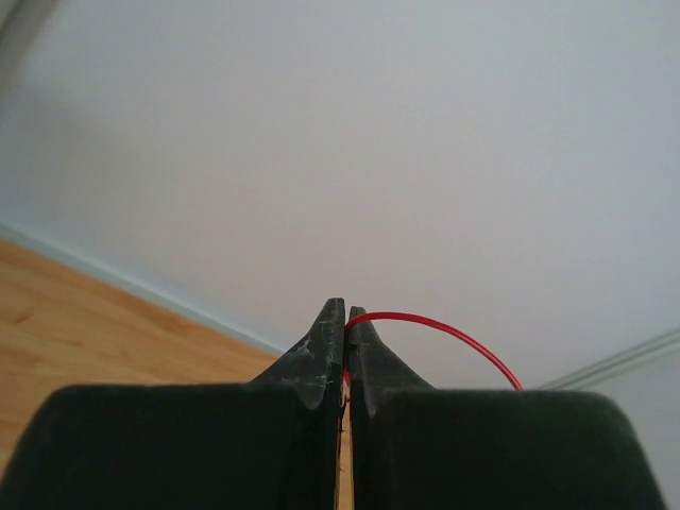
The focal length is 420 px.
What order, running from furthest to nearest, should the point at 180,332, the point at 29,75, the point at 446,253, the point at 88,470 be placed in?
1. the point at 446,253
2. the point at 180,332
3. the point at 29,75
4. the point at 88,470

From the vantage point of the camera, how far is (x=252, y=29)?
1.243 ft

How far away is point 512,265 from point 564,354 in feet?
1.360

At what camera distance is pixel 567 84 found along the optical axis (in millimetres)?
463

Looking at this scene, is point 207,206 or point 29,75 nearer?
point 29,75

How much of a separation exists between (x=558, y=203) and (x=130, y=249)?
0.597 m

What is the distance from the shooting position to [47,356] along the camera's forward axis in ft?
1.431

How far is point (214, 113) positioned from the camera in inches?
16.92

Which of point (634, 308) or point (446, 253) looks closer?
point (446, 253)

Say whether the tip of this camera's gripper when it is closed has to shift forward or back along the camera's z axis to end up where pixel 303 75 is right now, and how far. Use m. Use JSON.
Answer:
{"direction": "forward", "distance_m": 0.266}

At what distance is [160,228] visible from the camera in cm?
52.7

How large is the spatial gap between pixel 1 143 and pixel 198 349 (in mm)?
338

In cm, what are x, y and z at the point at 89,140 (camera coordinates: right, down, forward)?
(-27.0, -12.4, 43.1)

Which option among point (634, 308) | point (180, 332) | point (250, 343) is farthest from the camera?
point (634, 308)

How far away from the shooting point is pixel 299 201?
20.79 inches

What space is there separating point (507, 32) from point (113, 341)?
563 mm

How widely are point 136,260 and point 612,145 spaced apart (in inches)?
25.50

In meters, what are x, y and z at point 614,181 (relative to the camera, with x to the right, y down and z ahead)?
(0.379, -0.110, 0.581)

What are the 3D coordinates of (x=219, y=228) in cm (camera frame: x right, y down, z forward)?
(-16.6, -3.9, 54.1)

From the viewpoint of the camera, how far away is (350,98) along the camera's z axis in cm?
43.9

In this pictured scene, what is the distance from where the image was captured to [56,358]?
44.3 centimetres

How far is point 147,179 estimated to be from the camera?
472 mm

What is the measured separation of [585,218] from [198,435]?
0.710 meters

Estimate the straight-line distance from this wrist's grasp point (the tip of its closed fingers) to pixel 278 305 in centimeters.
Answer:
53.6

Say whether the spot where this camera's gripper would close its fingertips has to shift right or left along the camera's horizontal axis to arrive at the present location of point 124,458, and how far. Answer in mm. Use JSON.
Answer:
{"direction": "left", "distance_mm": 16}

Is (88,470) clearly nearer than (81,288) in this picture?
Yes

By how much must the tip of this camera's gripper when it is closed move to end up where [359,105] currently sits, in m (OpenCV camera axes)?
(0.015, -0.184, 0.298)
